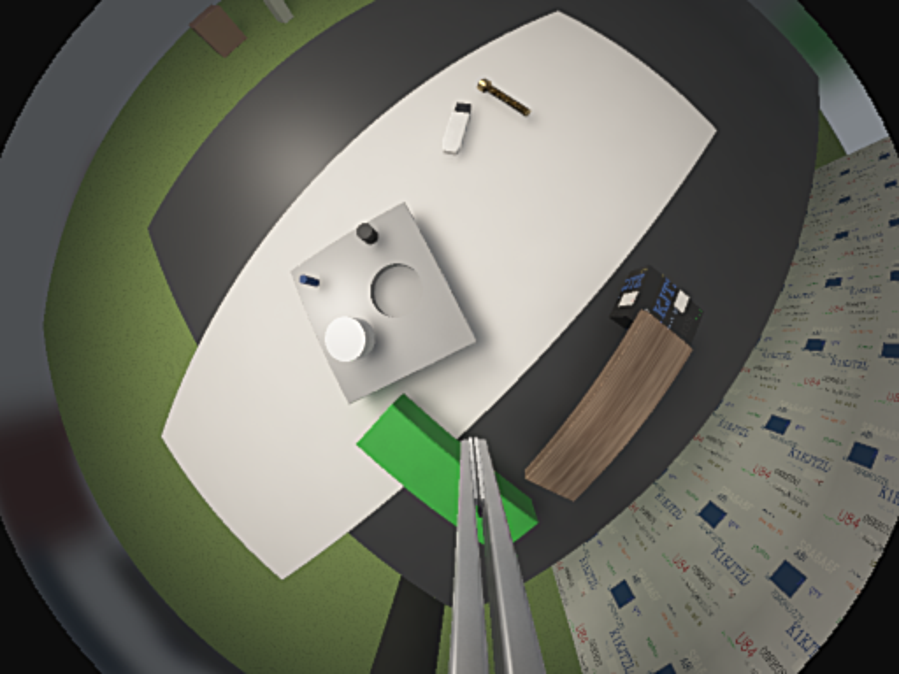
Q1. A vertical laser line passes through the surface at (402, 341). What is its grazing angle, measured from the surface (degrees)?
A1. 90°

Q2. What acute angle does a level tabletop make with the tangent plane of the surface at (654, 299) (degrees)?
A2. 0°

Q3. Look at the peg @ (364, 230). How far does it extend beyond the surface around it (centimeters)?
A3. 1.3 centimeters

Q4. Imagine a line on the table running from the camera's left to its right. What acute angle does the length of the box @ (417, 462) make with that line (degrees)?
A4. 42°

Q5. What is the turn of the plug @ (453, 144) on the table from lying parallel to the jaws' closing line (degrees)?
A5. 76°

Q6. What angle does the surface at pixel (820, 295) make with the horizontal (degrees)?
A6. 90°

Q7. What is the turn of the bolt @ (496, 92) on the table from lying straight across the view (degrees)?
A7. 44°

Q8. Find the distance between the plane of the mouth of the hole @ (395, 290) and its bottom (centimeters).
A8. 0.8 centimeters

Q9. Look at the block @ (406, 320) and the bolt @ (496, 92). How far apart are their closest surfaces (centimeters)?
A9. 11.8 centimeters

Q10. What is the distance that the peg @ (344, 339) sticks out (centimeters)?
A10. 1.7 centimeters

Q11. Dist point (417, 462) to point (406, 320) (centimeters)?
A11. 8.5 centimeters

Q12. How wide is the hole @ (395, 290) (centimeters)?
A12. 3.3 centimeters

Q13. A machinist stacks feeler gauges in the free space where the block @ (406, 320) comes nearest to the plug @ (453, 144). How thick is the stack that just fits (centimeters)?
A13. 5.3 centimeters

